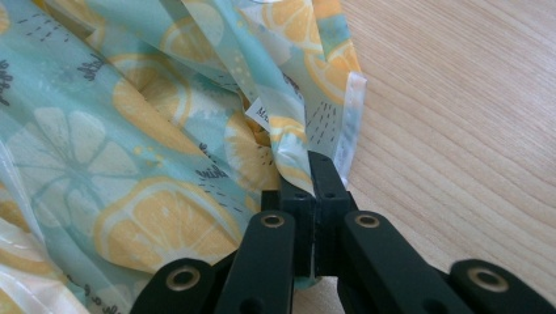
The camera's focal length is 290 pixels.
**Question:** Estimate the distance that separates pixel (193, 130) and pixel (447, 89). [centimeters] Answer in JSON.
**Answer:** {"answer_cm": 11.8}

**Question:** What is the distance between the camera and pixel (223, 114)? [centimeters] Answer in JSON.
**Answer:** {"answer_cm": 11.0}

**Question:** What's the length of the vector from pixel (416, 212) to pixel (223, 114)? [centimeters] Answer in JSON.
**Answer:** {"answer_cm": 8.5}

